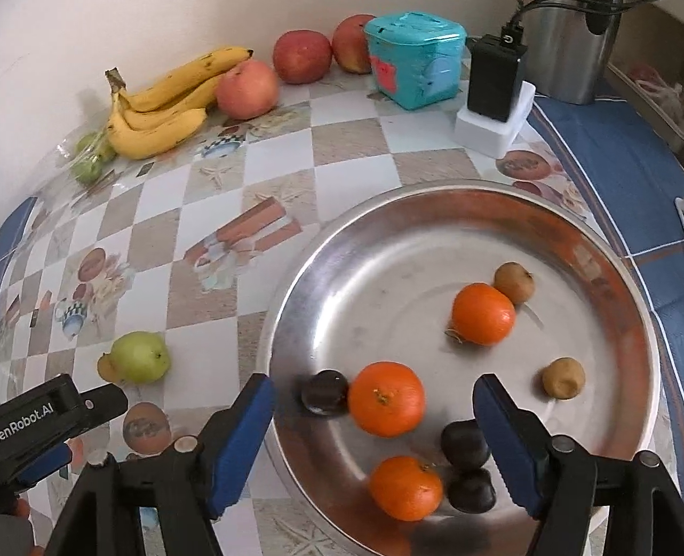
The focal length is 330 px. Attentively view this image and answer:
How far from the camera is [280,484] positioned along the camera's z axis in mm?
165

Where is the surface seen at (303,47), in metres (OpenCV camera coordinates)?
(-0.051, -0.268, 0.312)

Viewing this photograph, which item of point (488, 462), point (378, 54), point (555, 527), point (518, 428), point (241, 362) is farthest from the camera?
point (378, 54)

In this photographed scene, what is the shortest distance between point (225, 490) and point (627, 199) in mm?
344

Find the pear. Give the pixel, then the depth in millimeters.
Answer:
(138, 356), 186 millimeters

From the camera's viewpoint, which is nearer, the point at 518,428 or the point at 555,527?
the point at 555,527

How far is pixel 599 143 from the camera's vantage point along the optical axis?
24.2cm

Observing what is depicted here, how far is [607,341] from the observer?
154 millimetres

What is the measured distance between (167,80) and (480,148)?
15.04 inches

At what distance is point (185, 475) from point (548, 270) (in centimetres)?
22.4

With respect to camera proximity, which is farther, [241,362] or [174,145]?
[174,145]

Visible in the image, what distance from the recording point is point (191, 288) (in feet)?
0.787

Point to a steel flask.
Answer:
(565, 22)

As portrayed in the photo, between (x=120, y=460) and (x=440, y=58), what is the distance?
0.436 meters

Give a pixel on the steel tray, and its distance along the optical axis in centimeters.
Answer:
(400, 268), 21.3 centimeters

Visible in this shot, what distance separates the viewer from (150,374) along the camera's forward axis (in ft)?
0.620

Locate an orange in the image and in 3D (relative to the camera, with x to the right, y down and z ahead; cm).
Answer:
[386,398], at (2.0, 5.7, 14.8)

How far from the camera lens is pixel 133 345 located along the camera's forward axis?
188 millimetres

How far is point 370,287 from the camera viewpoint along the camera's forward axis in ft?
0.689

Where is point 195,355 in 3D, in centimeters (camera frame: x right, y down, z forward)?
(-10.6, 5.4, 21.4)

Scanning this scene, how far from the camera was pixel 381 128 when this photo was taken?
28.5 cm
